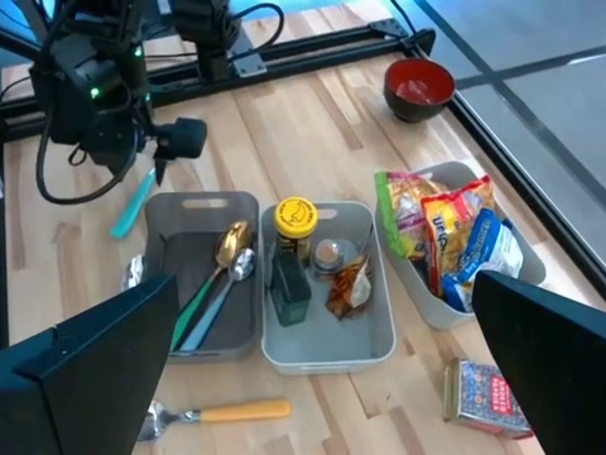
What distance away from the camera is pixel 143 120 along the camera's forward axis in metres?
0.485

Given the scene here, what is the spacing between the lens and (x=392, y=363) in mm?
490

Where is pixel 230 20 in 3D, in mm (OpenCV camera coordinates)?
(-111, -316, 622)

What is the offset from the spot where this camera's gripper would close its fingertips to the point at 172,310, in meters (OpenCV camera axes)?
(-0.041, 0.003, -0.007)

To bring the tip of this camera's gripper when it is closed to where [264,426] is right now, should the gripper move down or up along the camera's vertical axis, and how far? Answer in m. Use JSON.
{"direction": "down", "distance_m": 0.198}

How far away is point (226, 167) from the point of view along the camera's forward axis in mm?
631

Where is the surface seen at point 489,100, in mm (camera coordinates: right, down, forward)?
(901, -615, 1991)

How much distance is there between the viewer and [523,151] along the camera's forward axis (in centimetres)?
182.7

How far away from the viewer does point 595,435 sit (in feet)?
0.237

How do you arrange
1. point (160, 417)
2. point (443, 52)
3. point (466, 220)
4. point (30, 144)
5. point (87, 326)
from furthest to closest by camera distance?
point (443, 52)
point (30, 144)
point (466, 220)
point (160, 417)
point (87, 326)

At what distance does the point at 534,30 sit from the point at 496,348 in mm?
2794

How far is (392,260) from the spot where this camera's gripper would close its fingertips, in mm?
450

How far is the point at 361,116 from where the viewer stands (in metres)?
0.702

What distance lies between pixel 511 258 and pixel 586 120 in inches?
76.94

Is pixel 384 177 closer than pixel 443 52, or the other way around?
pixel 384 177

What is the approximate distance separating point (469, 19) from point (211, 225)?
2411mm

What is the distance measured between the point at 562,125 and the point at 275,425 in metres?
2.054

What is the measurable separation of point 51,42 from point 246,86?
384mm

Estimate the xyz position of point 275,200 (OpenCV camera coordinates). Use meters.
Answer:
(-0.040, -0.040, 0.602)

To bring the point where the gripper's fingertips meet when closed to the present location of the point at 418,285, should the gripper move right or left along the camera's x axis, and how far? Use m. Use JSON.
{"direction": "right", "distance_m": 0.129}

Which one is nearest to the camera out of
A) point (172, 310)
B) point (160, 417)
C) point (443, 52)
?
point (172, 310)

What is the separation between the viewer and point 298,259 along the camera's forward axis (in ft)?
1.556

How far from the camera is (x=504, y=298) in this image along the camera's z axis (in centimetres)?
9.6

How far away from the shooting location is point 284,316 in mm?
485

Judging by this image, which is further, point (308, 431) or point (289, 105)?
point (289, 105)

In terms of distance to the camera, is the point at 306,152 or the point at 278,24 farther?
the point at 278,24

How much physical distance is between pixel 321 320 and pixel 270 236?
0.413ft
